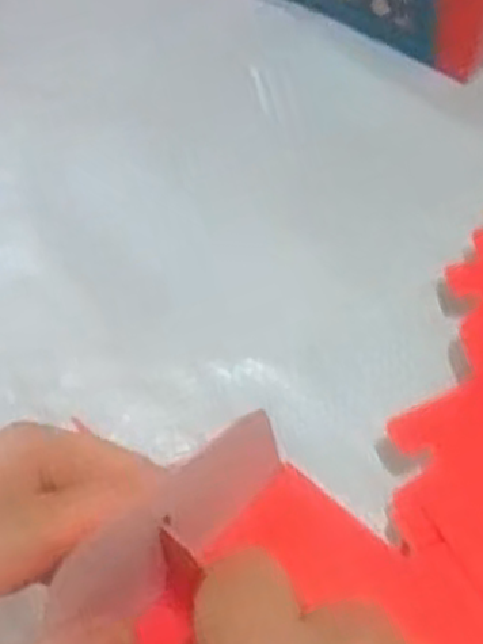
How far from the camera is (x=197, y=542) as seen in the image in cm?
27.2

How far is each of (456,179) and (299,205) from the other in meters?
0.09

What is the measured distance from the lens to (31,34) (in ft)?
1.96

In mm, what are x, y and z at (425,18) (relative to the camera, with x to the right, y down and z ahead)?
(100, -165, 566)

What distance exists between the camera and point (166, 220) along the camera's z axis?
524 mm

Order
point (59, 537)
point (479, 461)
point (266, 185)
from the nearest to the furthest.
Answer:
point (59, 537)
point (479, 461)
point (266, 185)

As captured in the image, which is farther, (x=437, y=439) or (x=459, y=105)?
(x=459, y=105)

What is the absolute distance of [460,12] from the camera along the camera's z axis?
1.828 feet

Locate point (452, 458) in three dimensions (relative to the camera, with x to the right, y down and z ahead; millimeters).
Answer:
(86, 56, 428)

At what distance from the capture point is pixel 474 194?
569 millimetres

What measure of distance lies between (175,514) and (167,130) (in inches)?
12.85

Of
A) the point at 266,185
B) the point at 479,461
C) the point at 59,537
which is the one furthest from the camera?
the point at 266,185

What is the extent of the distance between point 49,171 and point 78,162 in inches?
0.60

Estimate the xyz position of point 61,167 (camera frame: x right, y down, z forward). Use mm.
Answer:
(-92, -79, 539)

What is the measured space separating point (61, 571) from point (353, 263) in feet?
1.01

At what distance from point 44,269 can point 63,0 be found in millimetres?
191

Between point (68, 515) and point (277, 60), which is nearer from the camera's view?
point (68, 515)

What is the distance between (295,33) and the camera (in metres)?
0.60

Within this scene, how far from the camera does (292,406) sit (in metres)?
0.47

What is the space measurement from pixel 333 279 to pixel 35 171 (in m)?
0.16

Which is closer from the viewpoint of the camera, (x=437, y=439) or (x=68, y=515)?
(x=68, y=515)

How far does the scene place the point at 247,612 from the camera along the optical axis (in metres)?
0.22

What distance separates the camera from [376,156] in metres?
0.56
